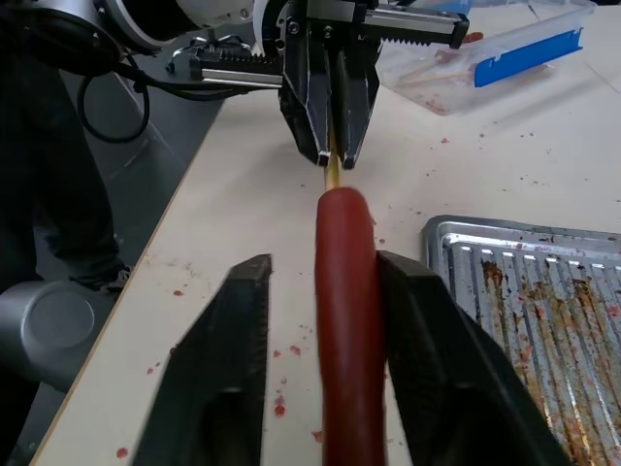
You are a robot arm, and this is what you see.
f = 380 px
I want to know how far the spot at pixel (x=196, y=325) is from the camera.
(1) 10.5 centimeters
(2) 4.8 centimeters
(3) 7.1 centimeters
3
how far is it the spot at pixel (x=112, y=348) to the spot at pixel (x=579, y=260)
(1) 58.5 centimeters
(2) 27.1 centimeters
2
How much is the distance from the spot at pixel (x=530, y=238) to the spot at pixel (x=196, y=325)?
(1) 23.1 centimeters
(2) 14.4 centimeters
1
